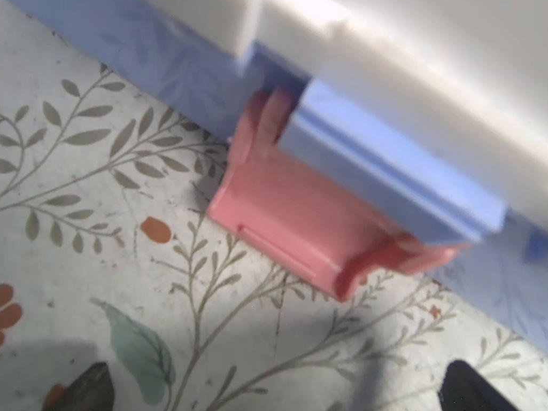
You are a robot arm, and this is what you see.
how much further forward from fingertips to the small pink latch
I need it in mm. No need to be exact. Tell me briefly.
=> Still 21 mm.
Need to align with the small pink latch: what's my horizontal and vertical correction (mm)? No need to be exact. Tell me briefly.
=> It needs 1 mm right and 38 mm up.
